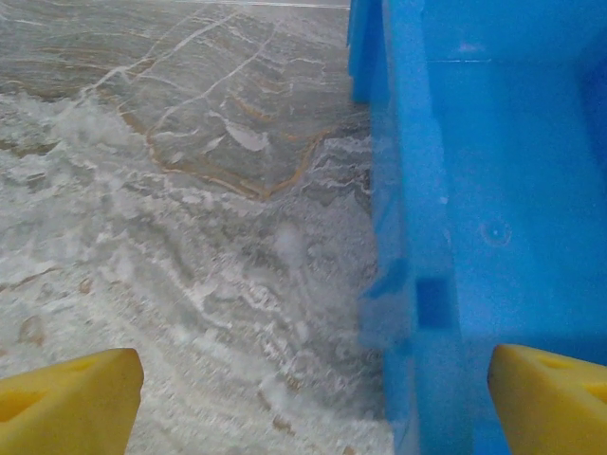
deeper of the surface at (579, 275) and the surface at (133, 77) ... the surface at (133, 77)
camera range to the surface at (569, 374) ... 72 millimeters
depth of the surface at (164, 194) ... 213 millimeters
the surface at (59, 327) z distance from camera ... 193 millimeters
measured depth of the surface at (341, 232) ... 204 millimeters
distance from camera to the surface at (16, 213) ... 211 millimeters
